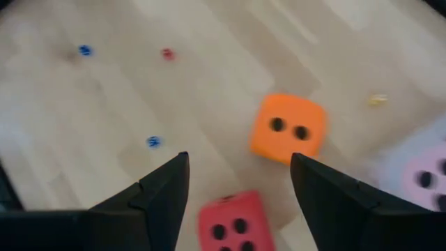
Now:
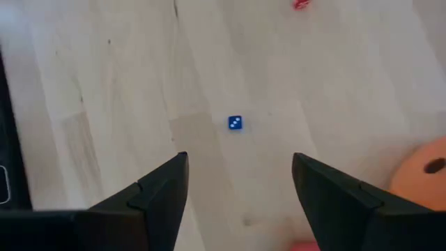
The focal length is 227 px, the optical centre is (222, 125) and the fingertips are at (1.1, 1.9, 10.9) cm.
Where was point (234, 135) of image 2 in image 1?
[155, 150]
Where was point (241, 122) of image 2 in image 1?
[157, 140]
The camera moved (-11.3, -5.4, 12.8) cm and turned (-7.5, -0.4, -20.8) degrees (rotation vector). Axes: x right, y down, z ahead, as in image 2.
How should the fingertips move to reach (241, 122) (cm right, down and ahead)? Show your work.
Same point in image 1: (157, 140)
Lens distortion: small
Corrected for the turn = (157, 140) rotated by (7.5, 0.4, 20.8) degrees = (163, 87)
Disparity in x = 163 - 241 = -78 px
Pixels from centre = 163 - 222 = -59 px
Depth = (focal length * move right - pixels from centre * move ahead) / disparity = (227 * (-11.3) - (-59) * 12.8) / (-78) = (-2565.1 - (-755.2)) / (-78) = -1809.9 / (-78) = 23.2 cm
Right of the camera = (x - centre x) * depth / focal length = (241 - 222) * 23.2 / 227 = 1.9 cm
Down from the camera = (y - centre y) * depth / focal length = (122 - 125) * 23.2 / 227 = -0.3 cm
Offset = (right, down, depth) - fingertips = (1.9, -0.3, 23.2) - (1.1, 1.9, 10.9) = (0.8, -2.2, 12.3) cm
Between the fingers? no
